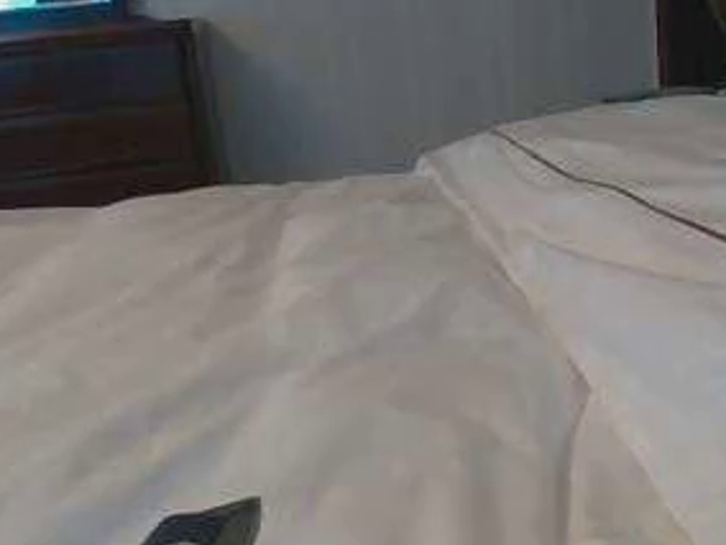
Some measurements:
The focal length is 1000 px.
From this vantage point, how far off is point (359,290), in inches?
33.6
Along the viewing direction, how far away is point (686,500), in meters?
0.489
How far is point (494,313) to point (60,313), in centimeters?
40.7
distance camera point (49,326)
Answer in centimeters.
91.1
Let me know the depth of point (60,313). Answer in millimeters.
945
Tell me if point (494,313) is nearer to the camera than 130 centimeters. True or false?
True.
